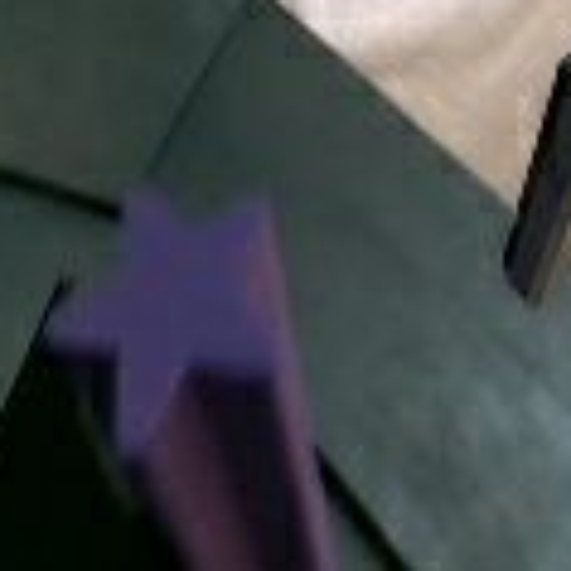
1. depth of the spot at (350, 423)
Approximately 16.7 inches.
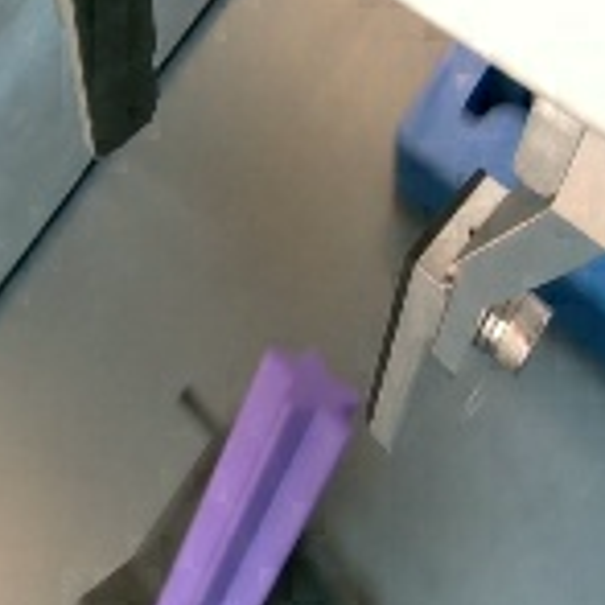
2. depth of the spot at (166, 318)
Approximately 15.6 inches.
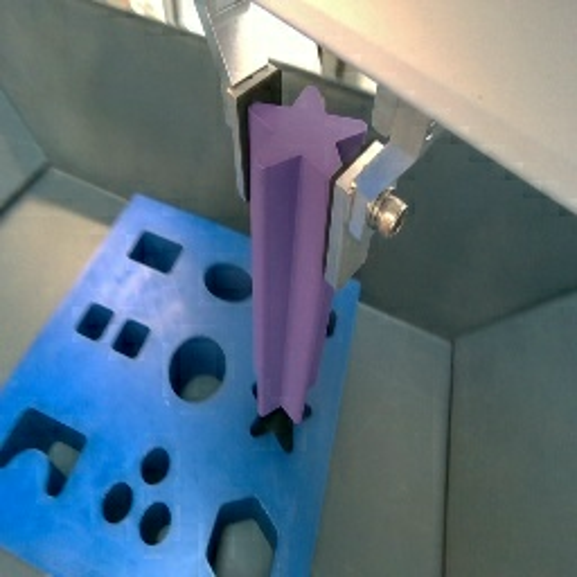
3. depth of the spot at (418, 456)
Approximately 11.8 inches.
